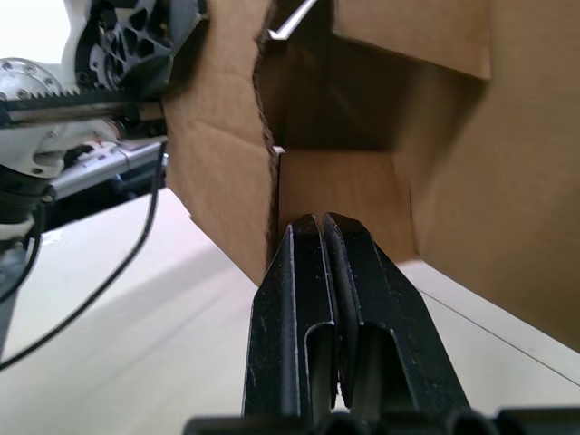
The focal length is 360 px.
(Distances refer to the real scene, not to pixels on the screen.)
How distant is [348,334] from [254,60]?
0.199ft

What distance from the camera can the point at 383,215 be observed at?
0.121 metres

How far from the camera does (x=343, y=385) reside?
6.6 centimetres

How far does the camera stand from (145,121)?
0.436ft

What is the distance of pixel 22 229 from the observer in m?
0.238

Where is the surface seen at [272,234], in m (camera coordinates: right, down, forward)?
(-0.004, 0.005, 0.090)

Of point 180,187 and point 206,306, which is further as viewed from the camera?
point 206,306

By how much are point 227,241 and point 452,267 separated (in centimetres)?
6.6

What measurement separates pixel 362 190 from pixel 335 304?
6.8cm

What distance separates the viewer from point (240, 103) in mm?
87

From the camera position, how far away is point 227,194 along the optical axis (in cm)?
10.2

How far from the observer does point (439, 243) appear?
0.105 metres

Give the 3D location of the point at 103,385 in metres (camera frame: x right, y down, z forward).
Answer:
(-0.156, 0.143, 0.295)

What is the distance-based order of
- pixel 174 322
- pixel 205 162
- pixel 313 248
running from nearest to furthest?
pixel 313 248 < pixel 205 162 < pixel 174 322

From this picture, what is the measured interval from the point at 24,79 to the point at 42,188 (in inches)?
2.69

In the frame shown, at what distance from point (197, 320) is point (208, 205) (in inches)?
10.81

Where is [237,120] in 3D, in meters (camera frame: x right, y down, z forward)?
(-0.013, -0.024, 0.090)

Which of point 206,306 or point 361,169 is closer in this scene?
point 361,169

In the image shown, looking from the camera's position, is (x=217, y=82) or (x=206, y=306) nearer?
(x=217, y=82)

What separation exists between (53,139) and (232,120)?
0.558 feet

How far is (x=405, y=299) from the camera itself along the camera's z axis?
0.064m

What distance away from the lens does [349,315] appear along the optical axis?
62 mm

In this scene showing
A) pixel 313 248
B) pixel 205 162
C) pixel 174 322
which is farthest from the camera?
pixel 174 322
